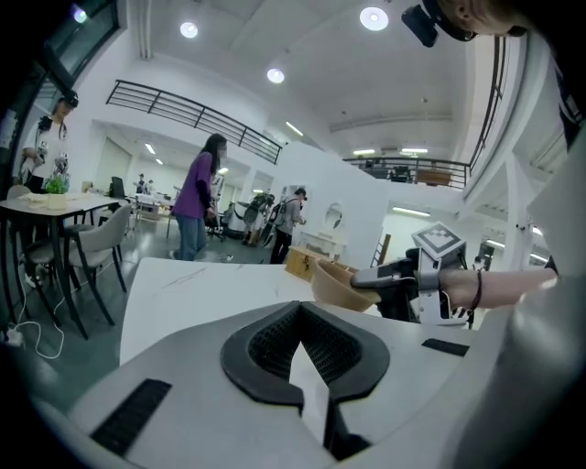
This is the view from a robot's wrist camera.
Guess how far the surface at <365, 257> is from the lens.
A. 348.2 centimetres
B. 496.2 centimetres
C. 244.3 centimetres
C.
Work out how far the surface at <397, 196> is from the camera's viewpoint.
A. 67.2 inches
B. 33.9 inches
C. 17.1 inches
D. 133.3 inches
D.
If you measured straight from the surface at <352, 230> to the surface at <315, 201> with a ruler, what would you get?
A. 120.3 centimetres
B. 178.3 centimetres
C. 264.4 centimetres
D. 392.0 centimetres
A.
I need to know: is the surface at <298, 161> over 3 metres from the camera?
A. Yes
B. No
A.
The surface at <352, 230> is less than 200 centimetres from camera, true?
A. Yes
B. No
B.
